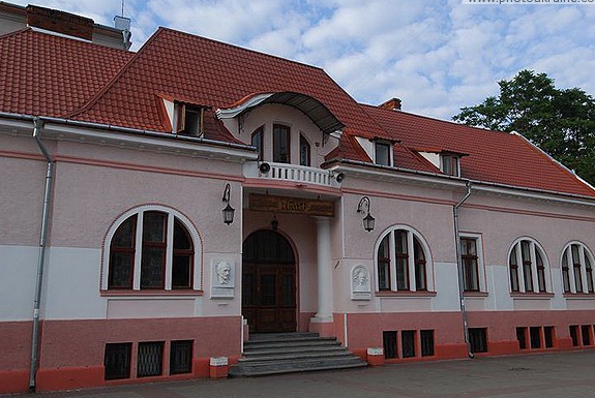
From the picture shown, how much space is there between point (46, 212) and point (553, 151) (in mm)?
29845

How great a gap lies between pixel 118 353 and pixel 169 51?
9.04 m

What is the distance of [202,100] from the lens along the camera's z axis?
15.7 meters

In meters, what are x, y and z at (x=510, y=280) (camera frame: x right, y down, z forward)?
(7.39, 2.83, 19.20)

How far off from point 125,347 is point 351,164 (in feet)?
24.9

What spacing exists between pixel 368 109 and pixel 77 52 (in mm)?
10768

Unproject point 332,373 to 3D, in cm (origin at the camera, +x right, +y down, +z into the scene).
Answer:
(87, 430, 1367)

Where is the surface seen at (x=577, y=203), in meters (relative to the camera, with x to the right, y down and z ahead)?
(10.75, 0.16, 21.22)

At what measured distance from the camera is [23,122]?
11.9 metres

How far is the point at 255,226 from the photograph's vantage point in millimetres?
16229

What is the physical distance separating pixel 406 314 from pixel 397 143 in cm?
580

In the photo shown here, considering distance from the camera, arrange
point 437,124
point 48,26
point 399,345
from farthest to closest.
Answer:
point 437,124
point 48,26
point 399,345

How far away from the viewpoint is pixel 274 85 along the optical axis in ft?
59.4

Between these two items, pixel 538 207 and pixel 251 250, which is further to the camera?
pixel 538 207

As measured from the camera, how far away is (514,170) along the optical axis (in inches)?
869

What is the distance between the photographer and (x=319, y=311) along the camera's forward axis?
15992mm

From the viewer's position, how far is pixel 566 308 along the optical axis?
20.2 metres

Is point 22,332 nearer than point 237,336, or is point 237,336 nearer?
point 22,332

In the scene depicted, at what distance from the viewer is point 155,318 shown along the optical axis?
12760 mm

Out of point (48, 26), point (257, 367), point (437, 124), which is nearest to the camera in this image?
point (257, 367)

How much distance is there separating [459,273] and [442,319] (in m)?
1.69

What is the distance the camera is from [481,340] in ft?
59.2
